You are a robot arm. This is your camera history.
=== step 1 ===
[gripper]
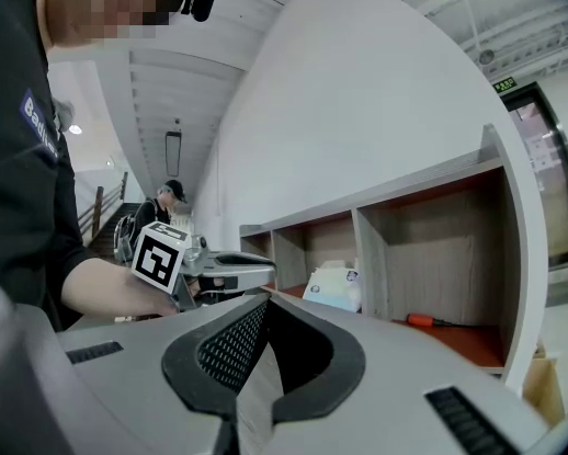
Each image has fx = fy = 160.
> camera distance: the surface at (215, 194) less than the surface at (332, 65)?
no
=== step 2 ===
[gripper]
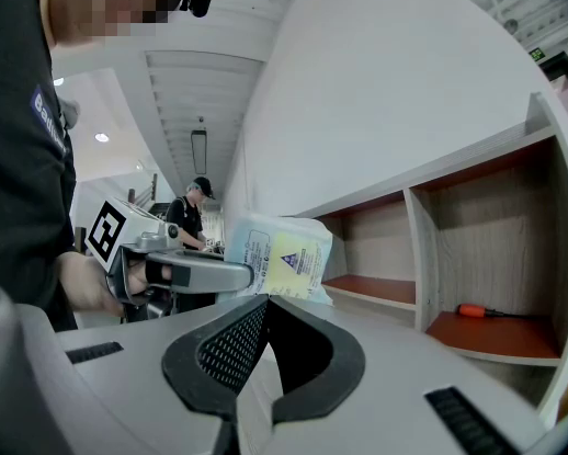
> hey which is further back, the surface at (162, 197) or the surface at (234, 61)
The more distant is the surface at (162, 197).
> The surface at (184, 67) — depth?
Close to 0.98 m.
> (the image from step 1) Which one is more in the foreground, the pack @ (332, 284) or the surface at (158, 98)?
That would be the pack @ (332, 284).
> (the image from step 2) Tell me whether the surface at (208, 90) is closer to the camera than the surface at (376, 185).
no
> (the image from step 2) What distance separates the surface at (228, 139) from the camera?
It's 2.13 m away.
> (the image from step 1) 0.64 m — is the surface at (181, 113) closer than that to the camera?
no
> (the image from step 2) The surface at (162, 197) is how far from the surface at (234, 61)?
Close to 4.67 m.
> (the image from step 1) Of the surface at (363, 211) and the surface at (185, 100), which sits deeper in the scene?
My answer is the surface at (185, 100).
